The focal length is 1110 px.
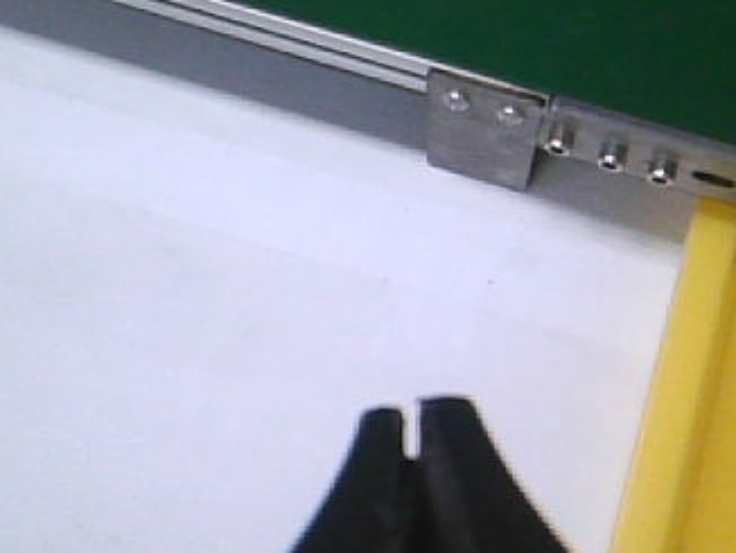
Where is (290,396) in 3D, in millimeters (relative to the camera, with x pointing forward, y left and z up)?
(347, 24, -36)

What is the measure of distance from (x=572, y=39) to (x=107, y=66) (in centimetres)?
16.7

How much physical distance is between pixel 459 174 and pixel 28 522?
0.169 meters

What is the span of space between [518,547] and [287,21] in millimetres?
239

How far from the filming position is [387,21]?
0.301 meters

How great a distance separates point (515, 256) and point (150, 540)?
14.0 cm

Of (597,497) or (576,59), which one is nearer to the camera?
(576,59)

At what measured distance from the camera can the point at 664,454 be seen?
1.009 ft

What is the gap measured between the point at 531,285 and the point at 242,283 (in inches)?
3.62

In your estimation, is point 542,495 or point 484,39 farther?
point 542,495

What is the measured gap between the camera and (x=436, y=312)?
1.153 ft

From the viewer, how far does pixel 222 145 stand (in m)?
0.370

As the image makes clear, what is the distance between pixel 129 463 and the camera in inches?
13.53

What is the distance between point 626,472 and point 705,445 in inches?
0.98

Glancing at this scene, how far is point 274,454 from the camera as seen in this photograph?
1.122 ft

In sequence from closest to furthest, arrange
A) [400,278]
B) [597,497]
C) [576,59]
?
[576,59] < [597,497] < [400,278]

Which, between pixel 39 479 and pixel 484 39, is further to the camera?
pixel 39 479

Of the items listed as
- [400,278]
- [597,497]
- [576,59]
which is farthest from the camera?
[400,278]

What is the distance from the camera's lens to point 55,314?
14.06 inches

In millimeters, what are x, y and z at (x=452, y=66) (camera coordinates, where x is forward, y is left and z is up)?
(297, -23, 57)

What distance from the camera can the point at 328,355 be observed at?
0.350m

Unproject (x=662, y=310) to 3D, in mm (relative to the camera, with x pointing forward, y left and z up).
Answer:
(348, -92, -11)

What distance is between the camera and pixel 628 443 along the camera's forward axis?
33.7 centimetres
